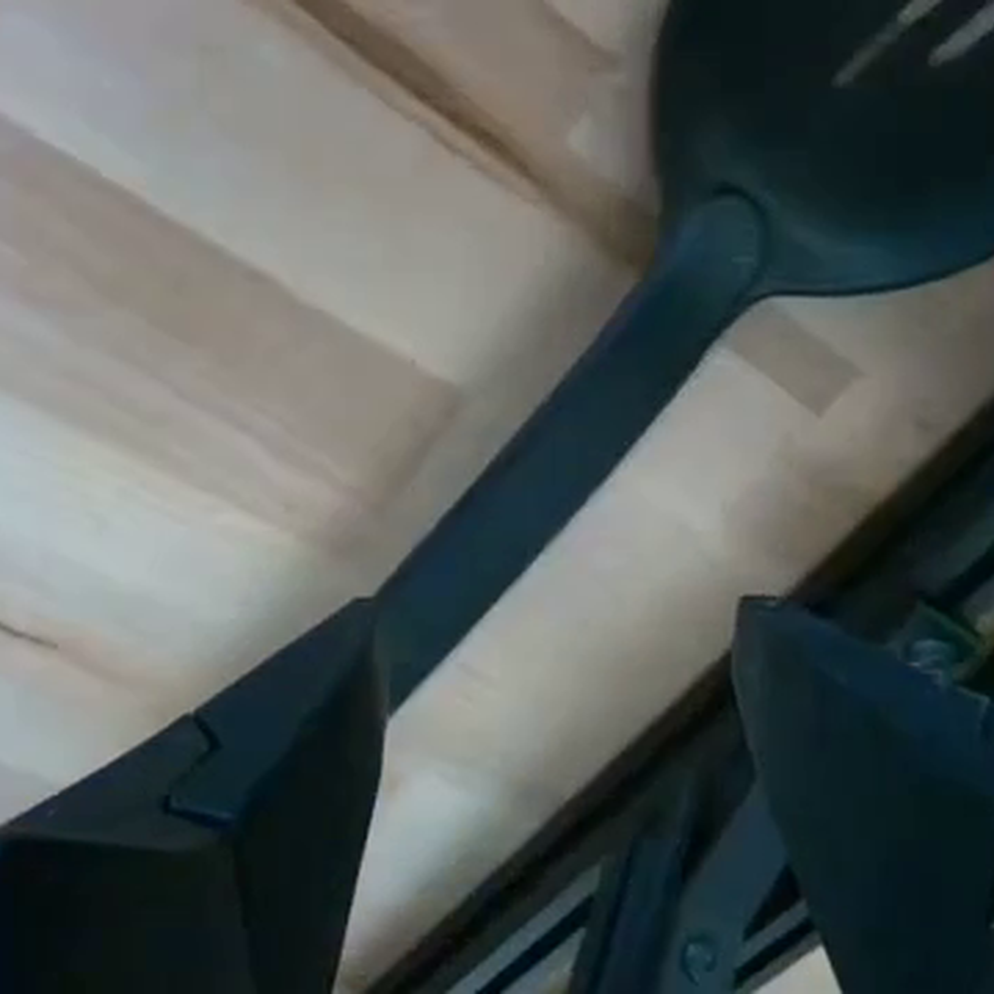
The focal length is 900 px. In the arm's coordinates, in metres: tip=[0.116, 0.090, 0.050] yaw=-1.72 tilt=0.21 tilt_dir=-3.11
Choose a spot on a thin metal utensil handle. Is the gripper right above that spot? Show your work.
Thin metal utensil handle: at (520, 501)
Where the gripper would land: (544, 422)
Error right in the image ≈ -0.004 m
Error up in the image ≈ -0.016 m
Image right, in the arm's axes = (cos(yaw), sin(yaw)) = (cos(-1.72), sin(-1.72)) = (-0.149, -0.989)
Image up, in the arm's axes = (-sin(yaw), cos(yaw)) = (0.989, -0.149)
Move = error right × image right + error up × image up = -0.004 × (-0.149, -0.989) + (-0.016) × (0.989, -0.149) = (-0.015, 0.006) m
Target = tip + move = (0.116, 0.090) + (-0.015, 0.006) = (0.101, 0.096) m
Length of the move = √((-0.015)² + 0.006²) = 0.016 m
Lined up (within 0.02 m)? 0.016 < 0.02, so yes
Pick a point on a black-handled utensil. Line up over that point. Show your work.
Black-handled utensil: at (890, 133)
Where the gripper would land: (544, 422)
Error right in the image ≈ 0.050 m
Error up in the image ≈ 0.048 m
Image right, in the arm's axes = (cos(yaw), sin(yaw)) = (cos(-1.72), sin(-1.72)) = (-0.149, -0.989)
Image up, in the arm's axes = (-sin(yaw), cos(yaw)) = (0.989, -0.149)
Move = error right × image right + error up × image up = 0.050 × (-0.149, -0.989) + 0.048 × (0.989, -0.149) = (0.040, -0.057) m
Target = tip + move = (0.116, 0.090) + (0.040, -0.057) = (0.156, 0.033) m
Length of the move = √(0.040² + (-0.057)²) = 0.070 m
Lined up before the move (within 0.02 m)? 0.070 ≥ 0.02, so no
